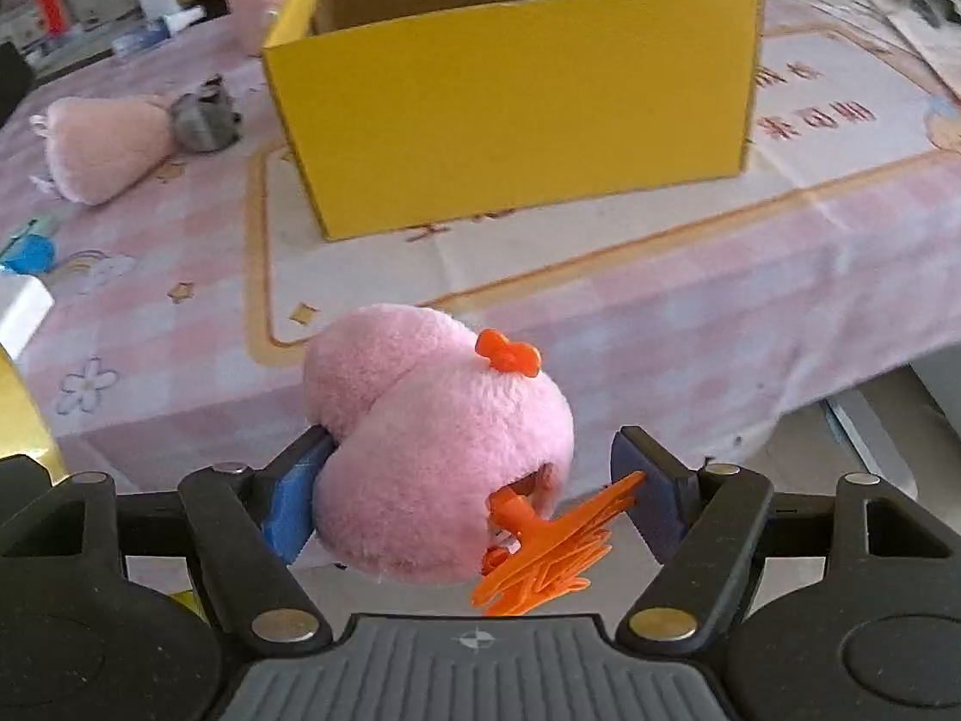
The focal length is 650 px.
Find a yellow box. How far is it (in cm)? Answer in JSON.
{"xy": [531, 58], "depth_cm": 28.5}
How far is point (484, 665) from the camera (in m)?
0.051
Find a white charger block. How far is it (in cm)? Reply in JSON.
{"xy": [20, 302], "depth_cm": 32.1}
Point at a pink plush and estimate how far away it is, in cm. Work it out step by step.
Pixel: (440, 430)
Opposite edges: (337, 450), (572, 433)
Span in the image = sqrt((572 - 337)^2 + (450 - 433)^2) = 236 px
Actual span ≈ 4.5 cm
Depth = focal length * actual span / span in the image = 650 * 4.5 / 236 = 12.4 cm
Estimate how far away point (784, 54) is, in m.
0.449
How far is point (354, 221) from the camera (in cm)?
34.4
